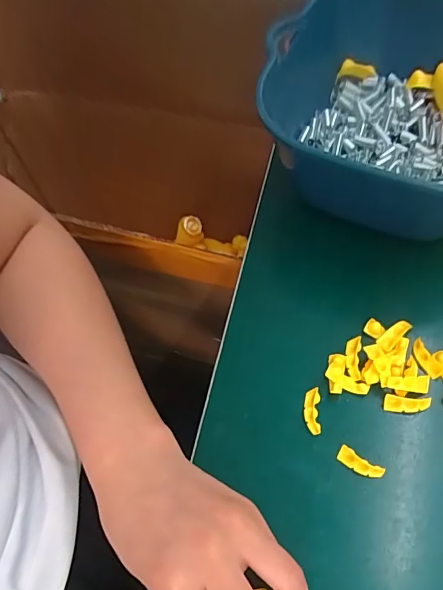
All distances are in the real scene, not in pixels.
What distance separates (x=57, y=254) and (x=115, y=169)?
0.600m

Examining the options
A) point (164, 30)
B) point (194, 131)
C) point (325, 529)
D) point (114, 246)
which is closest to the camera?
point (325, 529)

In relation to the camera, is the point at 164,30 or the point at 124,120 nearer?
the point at 164,30

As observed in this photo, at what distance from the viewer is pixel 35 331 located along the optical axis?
324 millimetres

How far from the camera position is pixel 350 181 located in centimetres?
28.1

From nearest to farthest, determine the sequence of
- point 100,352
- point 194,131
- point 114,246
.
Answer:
point 100,352 < point 114,246 < point 194,131

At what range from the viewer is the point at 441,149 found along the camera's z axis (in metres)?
0.347

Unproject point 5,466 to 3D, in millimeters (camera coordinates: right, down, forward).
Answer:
(-141, 117, 292)

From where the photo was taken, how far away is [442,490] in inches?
8.70

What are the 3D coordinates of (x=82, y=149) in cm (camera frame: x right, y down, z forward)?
(-22.3, -21.8, 90.2)

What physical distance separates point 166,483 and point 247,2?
0.535m

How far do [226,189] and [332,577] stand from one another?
0.758 meters

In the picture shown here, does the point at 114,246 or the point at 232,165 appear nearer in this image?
the point at 114,246

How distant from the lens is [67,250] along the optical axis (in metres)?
0.355

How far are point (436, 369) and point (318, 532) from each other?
0.129m

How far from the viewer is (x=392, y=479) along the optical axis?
230 mm

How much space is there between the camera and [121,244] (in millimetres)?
426

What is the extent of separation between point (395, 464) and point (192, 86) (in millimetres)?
644

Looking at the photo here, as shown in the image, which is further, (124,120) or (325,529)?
(124,120)

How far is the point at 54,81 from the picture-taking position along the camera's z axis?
0.823 metres

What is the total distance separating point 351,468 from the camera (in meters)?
0.237

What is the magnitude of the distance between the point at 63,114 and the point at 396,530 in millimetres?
832

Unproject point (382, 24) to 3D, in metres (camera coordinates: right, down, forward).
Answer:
(0.128, -0.192, 0.392)
